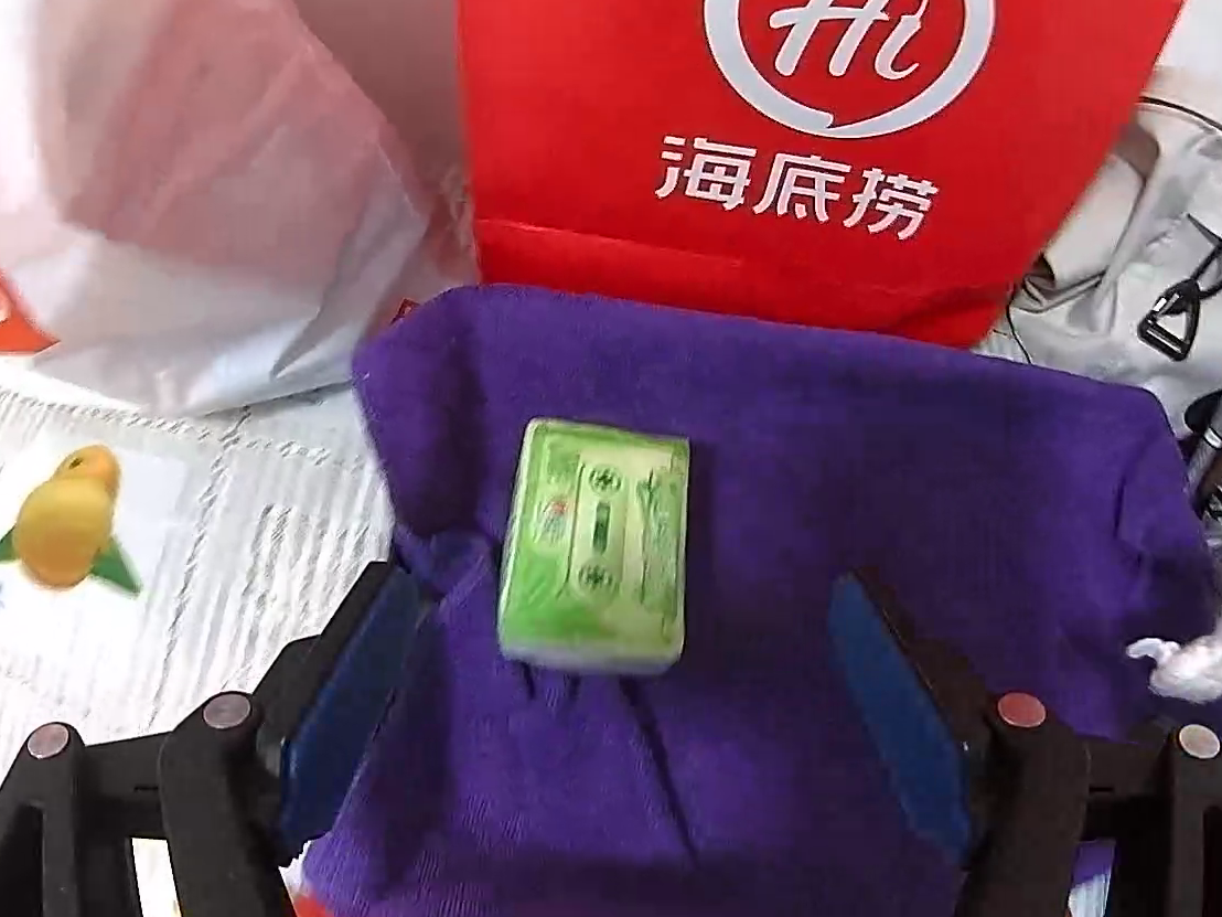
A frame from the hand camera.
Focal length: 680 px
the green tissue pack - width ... 5.3 cm
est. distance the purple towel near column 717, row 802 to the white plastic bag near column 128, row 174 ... 24.5 cm
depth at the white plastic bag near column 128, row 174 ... 12.9 cm
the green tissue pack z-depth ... 20.7 cm
